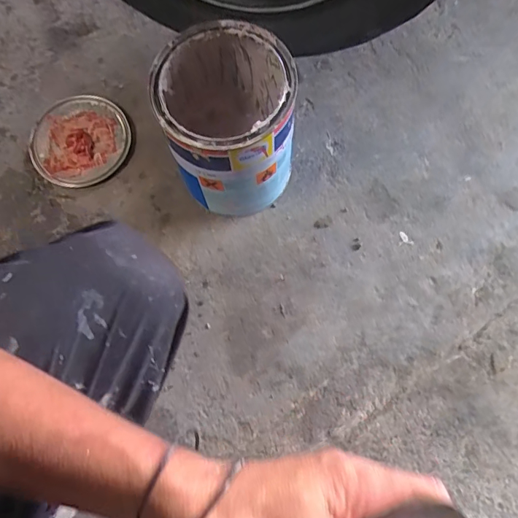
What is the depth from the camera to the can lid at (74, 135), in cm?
69.1
